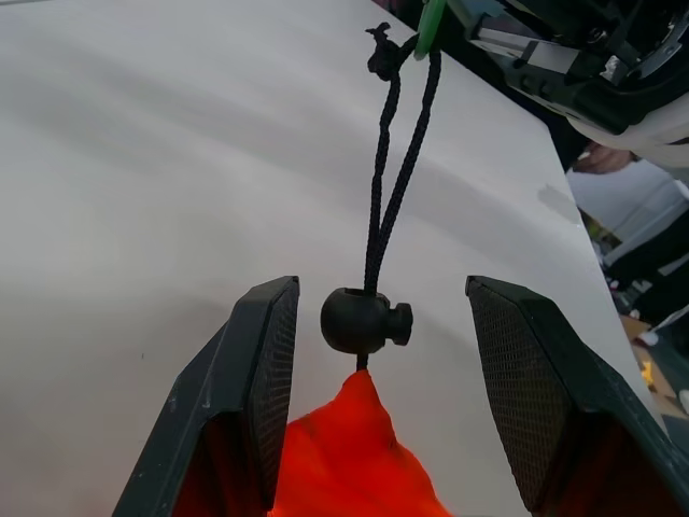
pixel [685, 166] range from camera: 0.16 metres
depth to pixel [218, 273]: 0.15 metres
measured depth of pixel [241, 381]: 0.06 metres
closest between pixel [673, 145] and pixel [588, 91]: Pixel [588, 91]
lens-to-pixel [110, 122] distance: 0.18 metres
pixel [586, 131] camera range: 0.16 metres
